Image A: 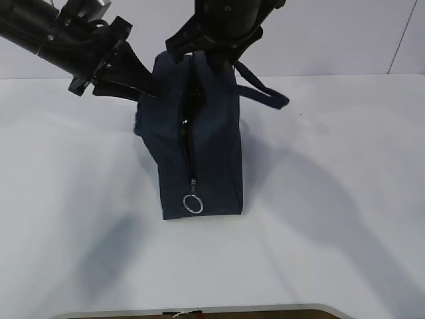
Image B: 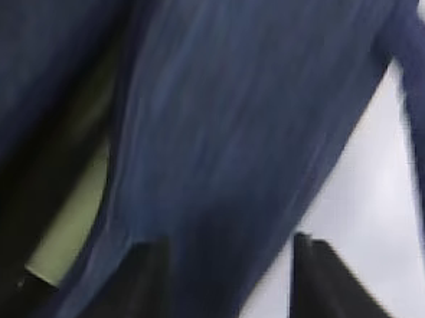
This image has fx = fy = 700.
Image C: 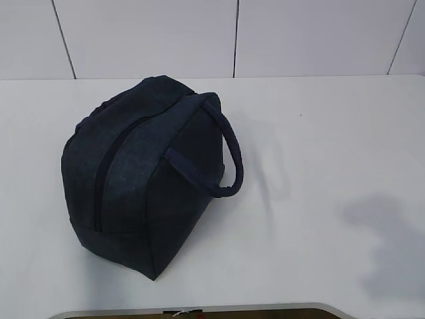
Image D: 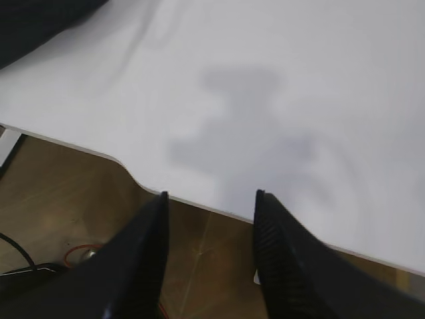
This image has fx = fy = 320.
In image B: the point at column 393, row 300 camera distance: 0.359 m
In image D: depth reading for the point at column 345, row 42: 0.472 m
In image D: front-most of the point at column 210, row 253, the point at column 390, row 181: The point at column 390, row 181
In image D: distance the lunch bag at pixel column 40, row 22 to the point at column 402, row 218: 0.487 m
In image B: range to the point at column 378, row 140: 0.362 m
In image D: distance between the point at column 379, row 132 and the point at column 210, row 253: 0.888 m
